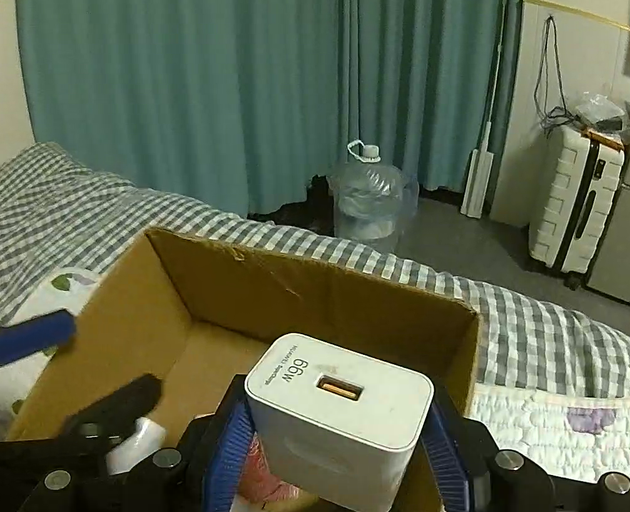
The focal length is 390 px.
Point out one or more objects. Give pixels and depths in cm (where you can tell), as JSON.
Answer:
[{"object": "floral quilt", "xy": [620, 465]}, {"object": "open cardboard box", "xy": [314, 290], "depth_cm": 23.1}]

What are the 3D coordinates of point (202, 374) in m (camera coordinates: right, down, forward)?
(-0.090, 0.092, 0.286)

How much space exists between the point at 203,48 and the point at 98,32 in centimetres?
39.8

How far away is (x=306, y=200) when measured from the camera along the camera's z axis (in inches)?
77.59

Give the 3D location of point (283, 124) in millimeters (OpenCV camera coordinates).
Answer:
(-146, -599, 1683)

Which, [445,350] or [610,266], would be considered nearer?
[445,350]

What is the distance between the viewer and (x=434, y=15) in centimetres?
157.3

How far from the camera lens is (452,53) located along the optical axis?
1.628 m

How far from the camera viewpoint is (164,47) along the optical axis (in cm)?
104.3

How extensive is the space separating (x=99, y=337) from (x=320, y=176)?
1899 millimetres

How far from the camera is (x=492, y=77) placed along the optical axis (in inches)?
63.43

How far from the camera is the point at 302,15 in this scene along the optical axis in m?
1.524

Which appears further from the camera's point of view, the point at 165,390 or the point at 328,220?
the point at 328,220

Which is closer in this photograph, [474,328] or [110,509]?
[110,509]

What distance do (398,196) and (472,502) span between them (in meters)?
1.462

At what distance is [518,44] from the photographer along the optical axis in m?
1.409

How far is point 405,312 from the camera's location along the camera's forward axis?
214 mm

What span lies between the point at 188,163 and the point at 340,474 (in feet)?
4.462
